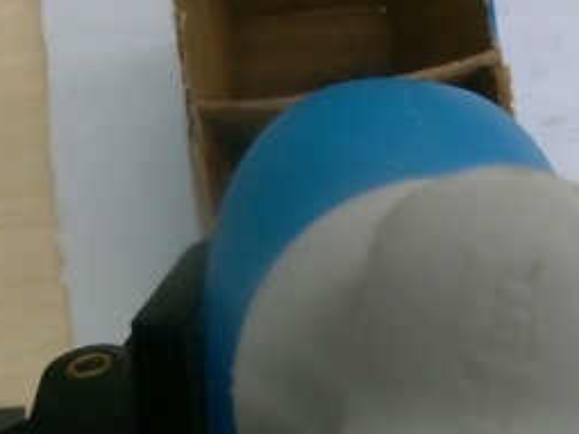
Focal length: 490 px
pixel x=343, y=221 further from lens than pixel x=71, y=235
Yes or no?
no
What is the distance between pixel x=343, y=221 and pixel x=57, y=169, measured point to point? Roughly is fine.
302 mm
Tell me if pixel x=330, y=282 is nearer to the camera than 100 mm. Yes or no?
yes
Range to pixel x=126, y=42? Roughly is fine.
323 mm
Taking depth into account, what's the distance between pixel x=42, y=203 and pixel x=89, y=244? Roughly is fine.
43 mm
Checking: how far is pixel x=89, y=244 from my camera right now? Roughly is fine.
322 mm
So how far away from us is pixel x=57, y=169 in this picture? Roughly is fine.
324 mm
